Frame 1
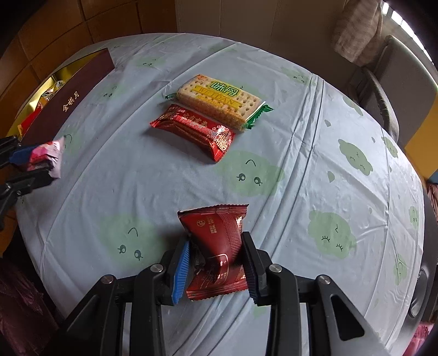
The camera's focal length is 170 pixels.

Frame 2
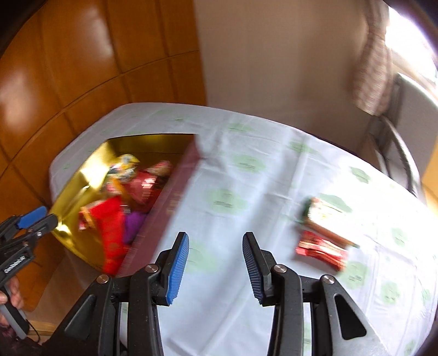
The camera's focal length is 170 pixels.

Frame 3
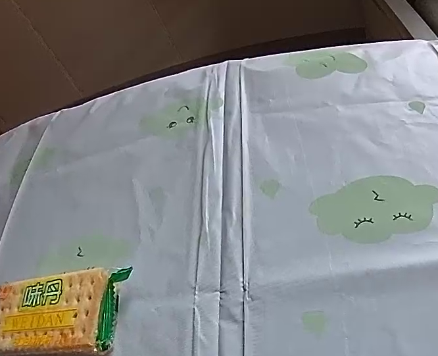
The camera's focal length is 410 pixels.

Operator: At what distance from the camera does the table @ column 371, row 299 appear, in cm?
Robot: ~17.4 centimetres
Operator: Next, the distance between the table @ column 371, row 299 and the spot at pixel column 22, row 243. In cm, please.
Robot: ~24.8 centimetres
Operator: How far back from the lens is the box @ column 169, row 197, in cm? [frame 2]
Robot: ~22.7 centimetres
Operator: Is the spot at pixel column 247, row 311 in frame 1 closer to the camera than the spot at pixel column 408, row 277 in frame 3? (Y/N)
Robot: Y
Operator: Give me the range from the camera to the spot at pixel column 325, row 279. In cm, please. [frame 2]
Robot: ~6.2 centimetres
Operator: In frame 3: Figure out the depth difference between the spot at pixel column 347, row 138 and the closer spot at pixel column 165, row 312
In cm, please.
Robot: ~4.4 centimetres
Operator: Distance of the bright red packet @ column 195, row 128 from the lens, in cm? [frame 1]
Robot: ~14.2 centimetres
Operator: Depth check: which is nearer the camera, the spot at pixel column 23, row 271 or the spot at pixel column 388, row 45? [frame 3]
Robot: the spot at pixel column 23, row 271
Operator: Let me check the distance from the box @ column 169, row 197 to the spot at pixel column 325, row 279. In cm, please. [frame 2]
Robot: ~20.5 centimetres
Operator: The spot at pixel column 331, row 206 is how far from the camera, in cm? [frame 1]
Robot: ~14.1 centimetres
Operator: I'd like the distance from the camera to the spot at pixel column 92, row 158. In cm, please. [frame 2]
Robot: ~33.6 centimetres
